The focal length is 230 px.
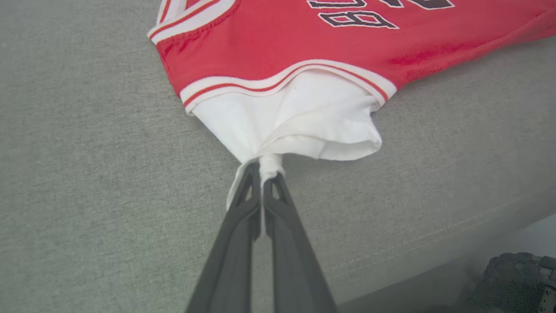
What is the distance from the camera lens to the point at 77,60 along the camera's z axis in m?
0.18

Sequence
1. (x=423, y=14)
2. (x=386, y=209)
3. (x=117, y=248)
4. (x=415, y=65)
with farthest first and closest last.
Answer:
(x=423, y=14), (x=415, y=65), (x=386, y=209), (x=117, y=248)

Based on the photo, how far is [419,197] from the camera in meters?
0.17

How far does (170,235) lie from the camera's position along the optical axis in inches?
5.72

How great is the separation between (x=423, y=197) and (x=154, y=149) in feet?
0.65

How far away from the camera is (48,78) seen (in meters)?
0.18

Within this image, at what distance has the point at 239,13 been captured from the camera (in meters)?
0.21

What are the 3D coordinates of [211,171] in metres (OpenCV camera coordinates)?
(-0.046, 0.010, 0.161)

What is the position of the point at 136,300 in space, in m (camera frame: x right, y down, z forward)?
(-0.082, 0.084, 0.131)

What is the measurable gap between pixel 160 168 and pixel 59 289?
0.299 feet

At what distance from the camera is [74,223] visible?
0.463 feet

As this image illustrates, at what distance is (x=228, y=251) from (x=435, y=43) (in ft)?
0.82

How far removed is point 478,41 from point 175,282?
32.8 centimetres

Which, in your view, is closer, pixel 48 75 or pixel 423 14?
pixel 48 75

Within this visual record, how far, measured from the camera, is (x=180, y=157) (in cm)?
16.1

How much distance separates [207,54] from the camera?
7.26 inches

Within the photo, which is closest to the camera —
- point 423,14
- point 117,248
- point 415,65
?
point 117,248

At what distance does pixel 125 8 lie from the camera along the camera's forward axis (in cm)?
21.5

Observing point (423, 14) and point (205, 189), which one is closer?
point (205, 189)

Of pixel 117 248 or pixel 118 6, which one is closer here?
pixel 117 248

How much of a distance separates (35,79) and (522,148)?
41.7 centimetres

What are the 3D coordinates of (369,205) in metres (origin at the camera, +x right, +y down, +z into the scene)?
(0.065, 0.035, 0.166)

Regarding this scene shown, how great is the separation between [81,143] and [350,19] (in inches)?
9.88
